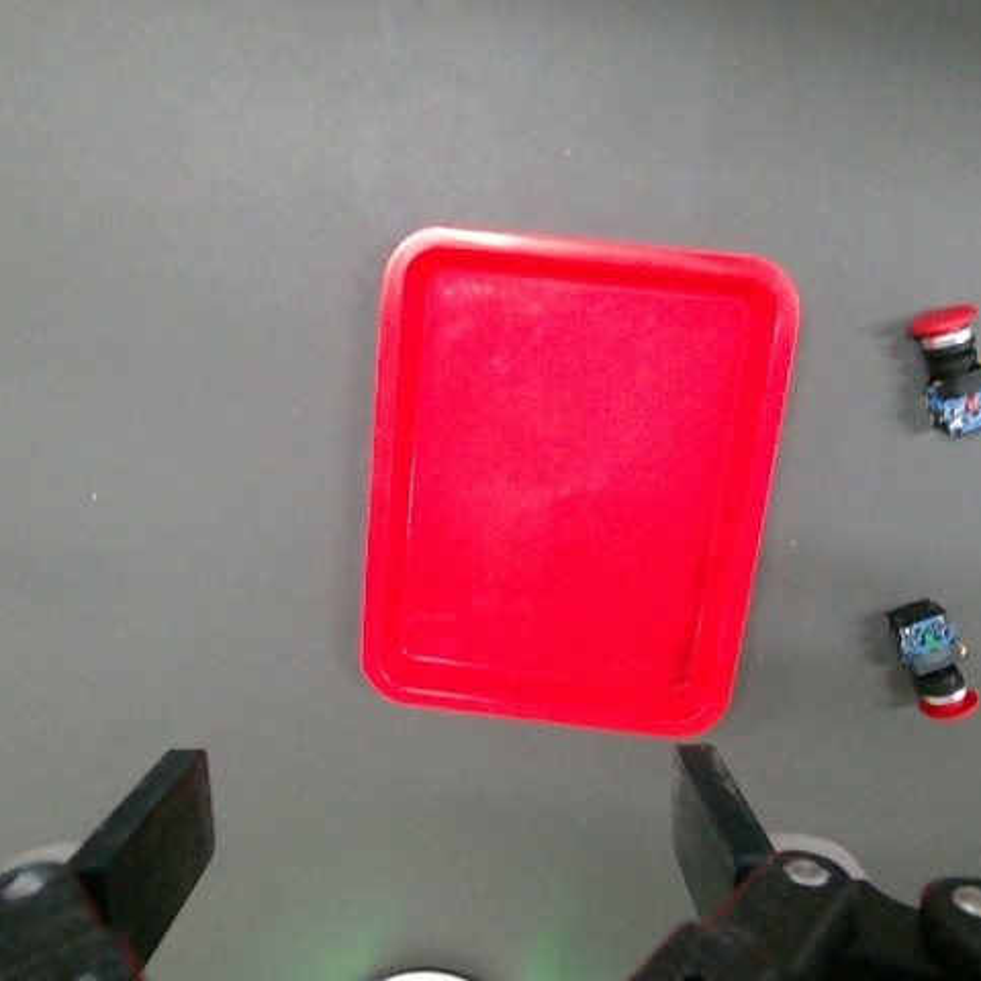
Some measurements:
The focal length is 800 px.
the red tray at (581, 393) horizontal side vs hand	right
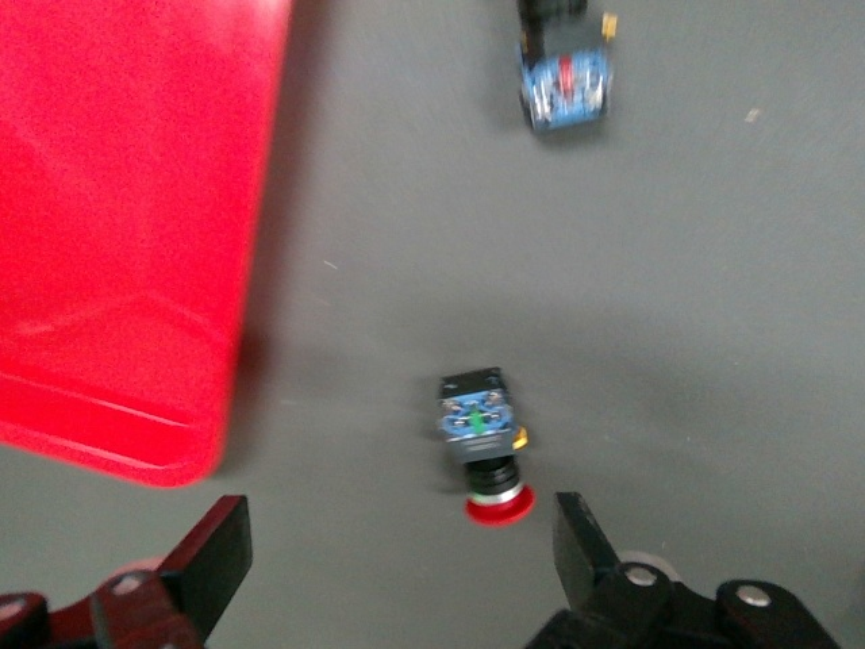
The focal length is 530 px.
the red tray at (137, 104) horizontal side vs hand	left
